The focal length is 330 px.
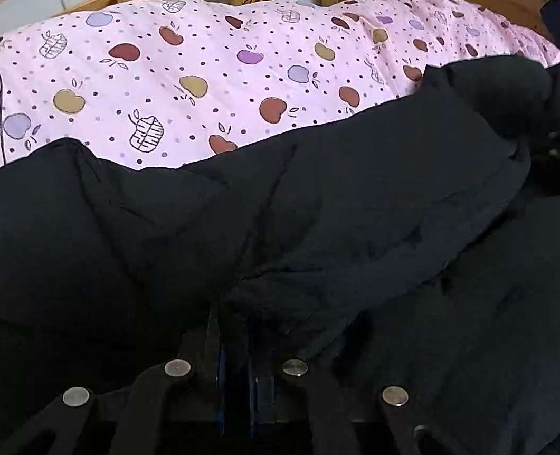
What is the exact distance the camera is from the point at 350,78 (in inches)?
9.53

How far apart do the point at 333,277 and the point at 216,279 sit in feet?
0.15

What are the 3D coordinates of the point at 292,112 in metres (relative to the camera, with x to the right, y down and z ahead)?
(0.010, -0.078, 0.212)

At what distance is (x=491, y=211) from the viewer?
0.496 feet

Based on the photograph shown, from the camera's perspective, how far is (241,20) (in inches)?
9.72

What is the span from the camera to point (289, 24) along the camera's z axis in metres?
0.24

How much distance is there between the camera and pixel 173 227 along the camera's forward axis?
13.0 centimetres

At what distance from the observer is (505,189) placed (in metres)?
0.15

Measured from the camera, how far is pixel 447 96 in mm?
204

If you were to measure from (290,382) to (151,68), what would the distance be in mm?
208

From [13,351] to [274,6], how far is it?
322mm

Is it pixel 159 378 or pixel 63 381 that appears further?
pixel 63 381

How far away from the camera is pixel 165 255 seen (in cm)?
12.5

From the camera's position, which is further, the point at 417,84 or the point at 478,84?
the point at 417,84

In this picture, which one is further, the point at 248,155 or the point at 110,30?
the point at 110,30

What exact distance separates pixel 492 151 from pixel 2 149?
291 millimetres

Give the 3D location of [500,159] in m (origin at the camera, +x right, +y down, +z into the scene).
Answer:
(0.138, -0.040, 0.166)
